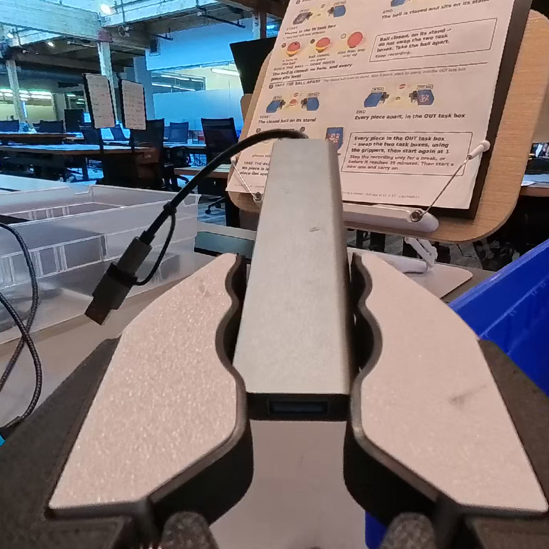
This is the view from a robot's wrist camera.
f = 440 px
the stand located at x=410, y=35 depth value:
47.2 cm
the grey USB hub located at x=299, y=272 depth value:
11.9 cm
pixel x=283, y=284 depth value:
11.6 cm
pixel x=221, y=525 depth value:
20.5 cm
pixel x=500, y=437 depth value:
7.0 cm
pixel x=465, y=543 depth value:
6.0 cm
